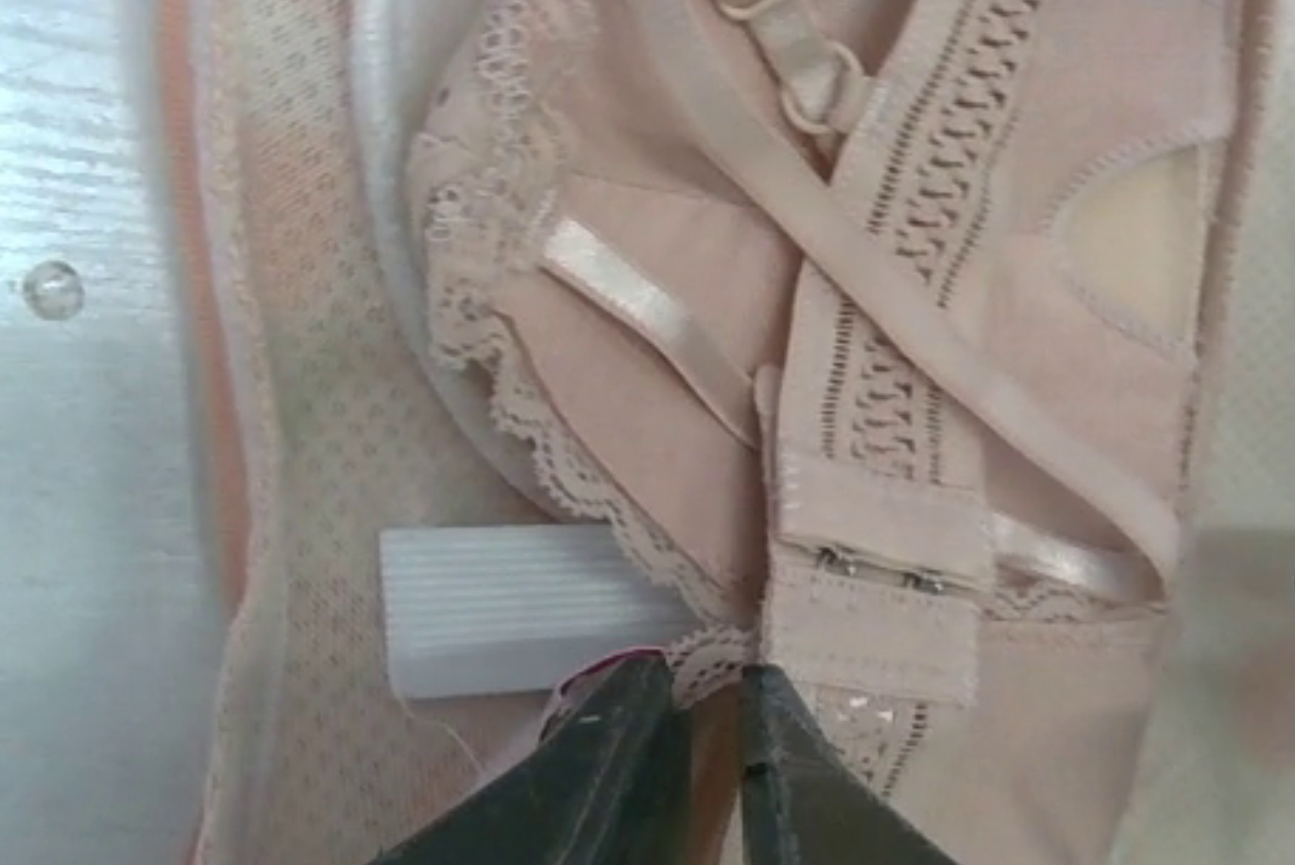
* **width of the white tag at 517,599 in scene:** 21mm.
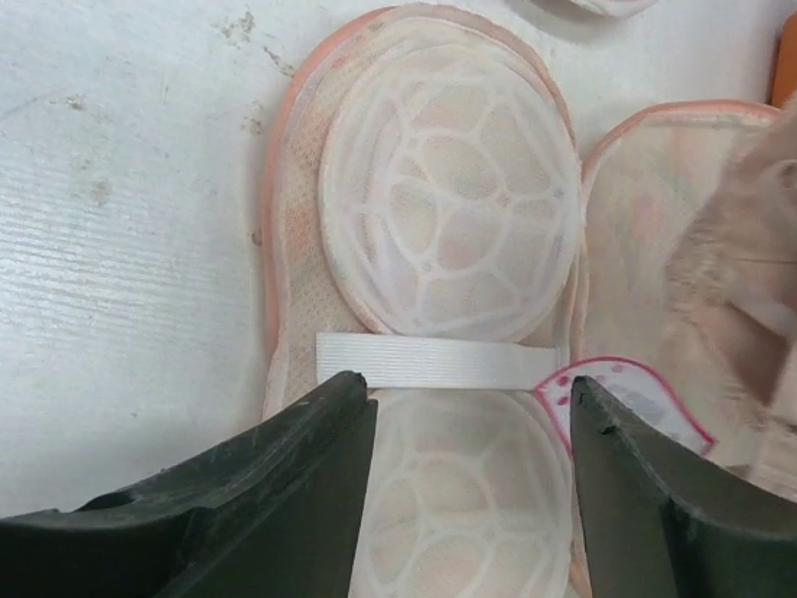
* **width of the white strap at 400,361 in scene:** 22mm.
